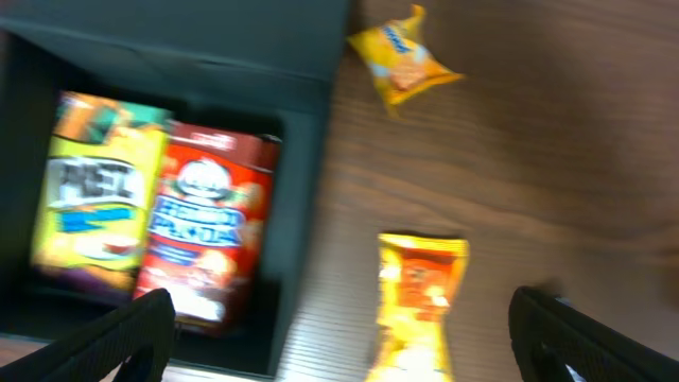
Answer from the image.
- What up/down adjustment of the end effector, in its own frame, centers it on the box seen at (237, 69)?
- 5.1 cm up
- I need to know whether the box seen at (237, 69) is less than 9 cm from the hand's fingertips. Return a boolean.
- false
